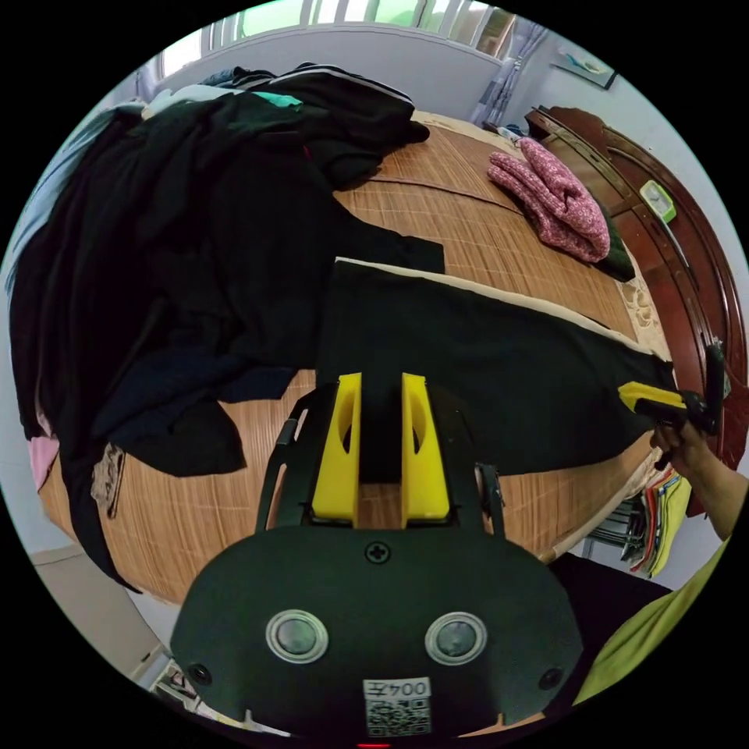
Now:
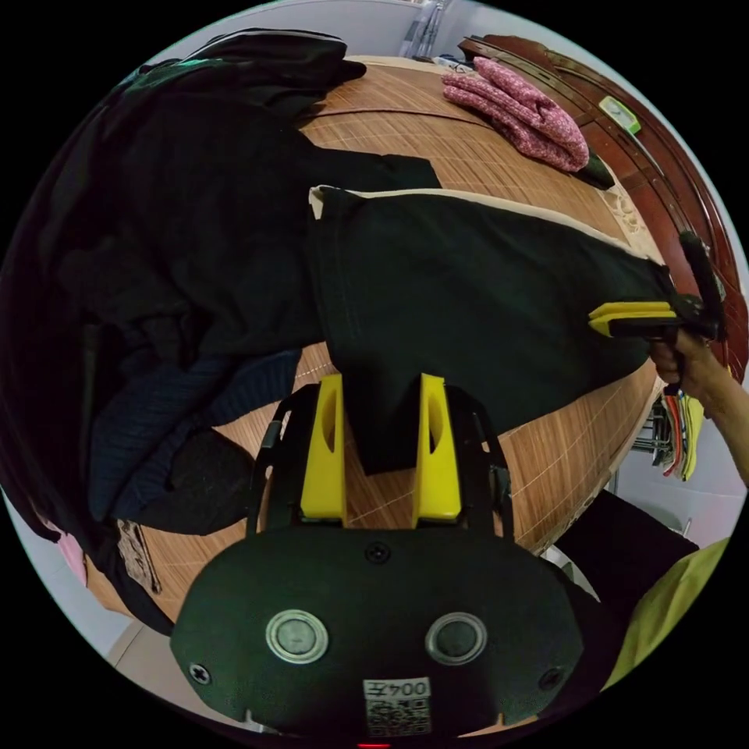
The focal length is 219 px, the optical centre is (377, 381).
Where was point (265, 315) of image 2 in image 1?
[280, 339]
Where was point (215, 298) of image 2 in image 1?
[251, 317]
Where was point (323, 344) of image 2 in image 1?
[313, 371]
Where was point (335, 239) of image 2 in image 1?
[345, 298]
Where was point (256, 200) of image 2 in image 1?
[296, 256]
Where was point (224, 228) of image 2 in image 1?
[269, 271]
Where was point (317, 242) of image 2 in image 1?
[333, 297]
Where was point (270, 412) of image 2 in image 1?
[262, 405]
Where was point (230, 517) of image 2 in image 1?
[206, 468]
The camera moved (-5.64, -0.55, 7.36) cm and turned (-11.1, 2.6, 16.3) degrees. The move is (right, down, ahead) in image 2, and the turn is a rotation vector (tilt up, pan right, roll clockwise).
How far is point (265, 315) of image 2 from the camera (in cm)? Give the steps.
Match in image 1: (280, 339)
Lens distortion: too large to triangulate
Depth by eye ≈ 17.7 cm
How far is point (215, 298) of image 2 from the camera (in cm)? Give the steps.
Match in image 1: (251, 317)
Lens distortion: too large to triangulate
Depth by eye ≈ 14.9 cm
